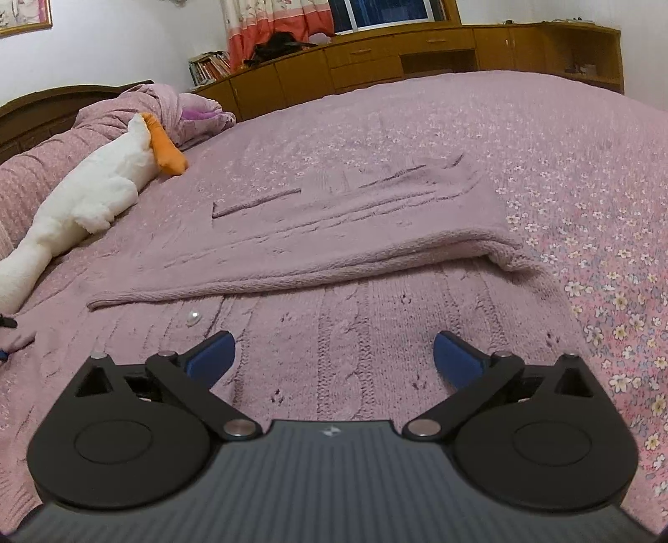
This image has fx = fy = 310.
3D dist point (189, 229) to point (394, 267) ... 28 centimeters
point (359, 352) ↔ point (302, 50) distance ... 255 centimeters
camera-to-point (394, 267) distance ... 18 centimeters
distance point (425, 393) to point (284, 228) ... 20 centimeters
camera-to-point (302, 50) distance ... 205 centimeters
